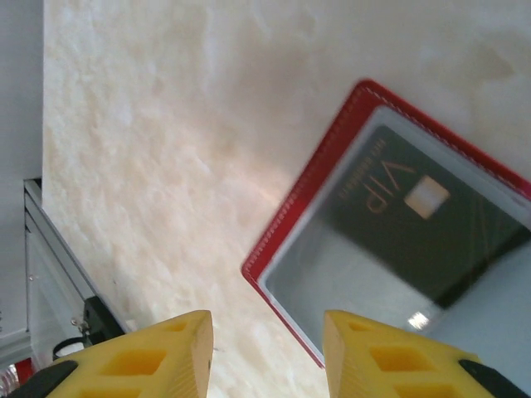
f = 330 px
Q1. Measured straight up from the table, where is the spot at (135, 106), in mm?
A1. 0 mm

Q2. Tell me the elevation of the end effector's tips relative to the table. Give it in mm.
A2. 51 mm

